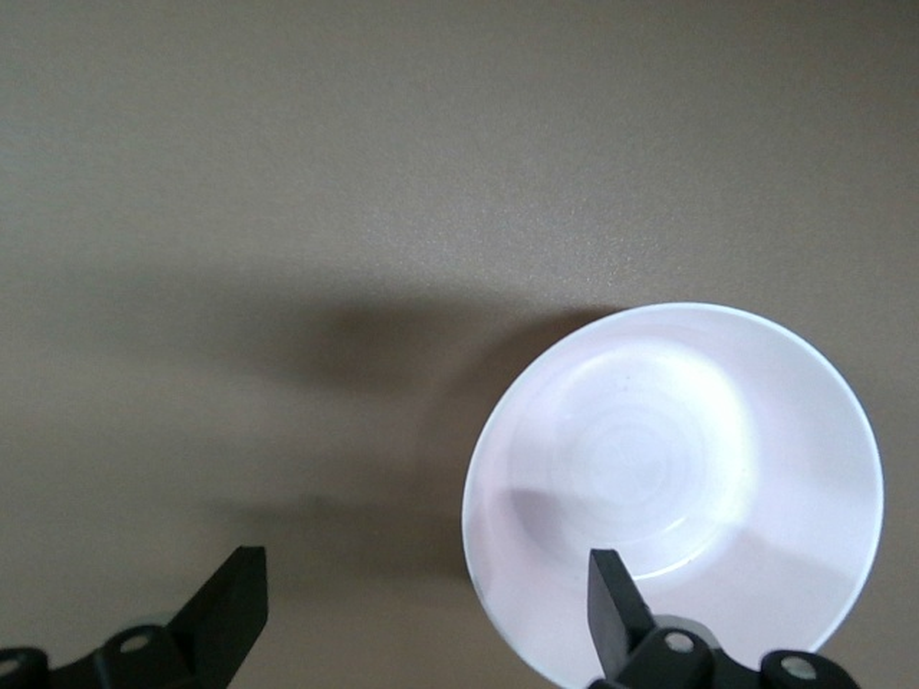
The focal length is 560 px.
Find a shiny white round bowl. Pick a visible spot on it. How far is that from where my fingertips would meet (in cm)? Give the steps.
Where the fingertips would meet: at (429, 561), depth ~ 16.4 cm
Shiny white round bowl: at (681, 437), depth ~ 19.1 cm
Forward = object depth - fingertip depth = 19.1 - 16.4 = 2.7 cm
Right of the fingertips ~ 8.5 cm
Down from the fingertips ~ -3.3 cm
Total distance = sqrt(forward**2 + right**2 + down**2) = sqrt(2.7**2 + 8.5**2 + (-3.3)**2) = 9.5 cm
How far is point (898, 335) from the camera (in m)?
0.19
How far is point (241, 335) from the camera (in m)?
0.18
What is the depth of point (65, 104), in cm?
17.4
